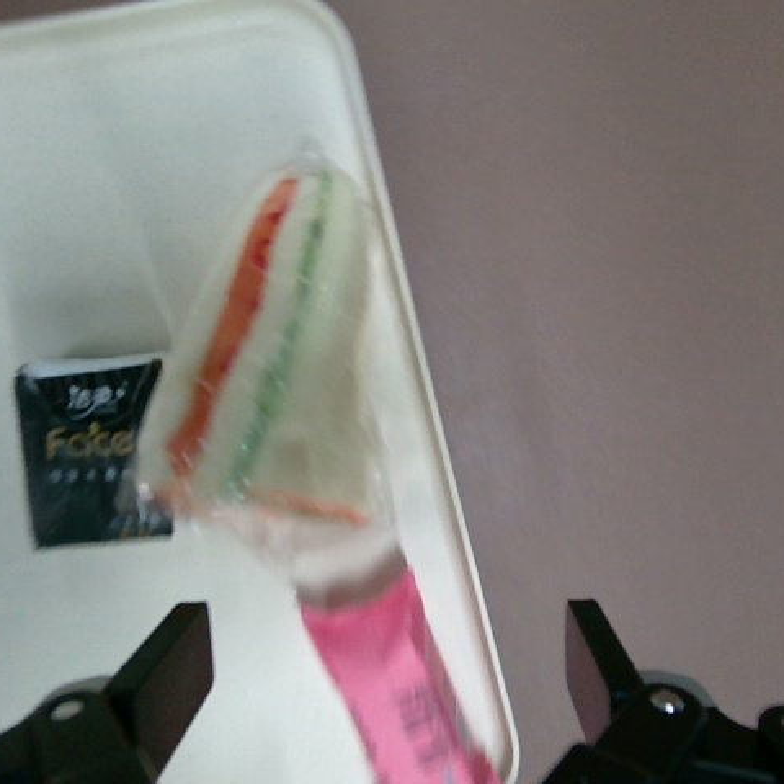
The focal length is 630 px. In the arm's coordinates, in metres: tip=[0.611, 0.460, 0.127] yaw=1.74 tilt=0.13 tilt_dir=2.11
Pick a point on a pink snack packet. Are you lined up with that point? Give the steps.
Pink snack packet: pixel (410, 694)
Where the gripper would land: (378, 490)
Error right in the picture ≈ 0.010 m
Error up in the picture ≈ -0.080 m
Picture right, in the arm's axes = (cos(yaw), sin(yaw)) = (cos(1.74), sin(1.74)) = (-0.168, 0.986)
Picture up, in the arm's axes = (-sin(yaw), cos(yaw)) = (-0.986, -0.168)
Move = error right * picture right + error up * picture up = 0.010 * (-0.168, 0.986) + (-0.080) * (-0.986, -0.168) = (0.077, 0.023) m
Target = tip + move = (0.611, 0.460) + (0.077, 0.023) = (0.688, 0.483) m
Distance to move = sqrt(0.077^2 + 0.023^2) = 0.080 m
Lined up (within 0.02 m)? 0.080 >= 0.02, so no
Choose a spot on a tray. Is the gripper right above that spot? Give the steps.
Tray: pixel (69, 196)
Where the gripper would land: (378, 490)
Error right in the picture ≈ -0.124 m
Error up in the picture ≈ 0.130 m
Picture right, in the arm's axes = (cos(yaw), sin(yaw)) = (cos(1.74), sin(1.74)) = (-0.168, 0.986)
Picture up, in the arm's axes = (-sin(yaw), cos(yaw)) = (-0.986, -0.168)
Move = error right * picture right + error up * picture up = -0.124 * (-0.168, 0.986) + 0.130 * (-0.986, -0.168) = (-0.107, -0.144) m
Target = tip + move = (0.611, 0.460) + (-0.107, -0.144) = (0.504, 0.316) m
Distance to move = sqrt((-0.107)^2 + (-0.144)^2) = 0.179 m
Lined up (within 0.02 m)? 0.179 >= 0.02, so no
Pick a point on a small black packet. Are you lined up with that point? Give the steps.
Small black packet: pixel (87, 449)
Where the gripper would land: (378, 490)
Error right in the picture ≈ -0.112 m
Error up in the picture ≈ 0.027 m
Picture right, in the arm's axes = (cos(yaw), sin(yaw)) = (cos(1.74), sin(1.74)) = (-0.168, 0.986)
Picture up, in the arm's axes = (-sin(yaw), cos(yaw)) = (-0.986, -0.168)
Move = error right * picture right + error up * picture up = -0.112 * (-0.168, 0.986) + 0.027 * (-0.986, -0.168) = (-0.008, -0.115) m
Target = tip + move = (0.611, 0.460) + (-0.008, -0.115) = (0.603, 0.345) m
Distance to move = sqrt((-0.008)^2 + (-0.115)^2) = 0.115 m
Lined up (within 0.02 m)? 0.115 >= 0.02, so no
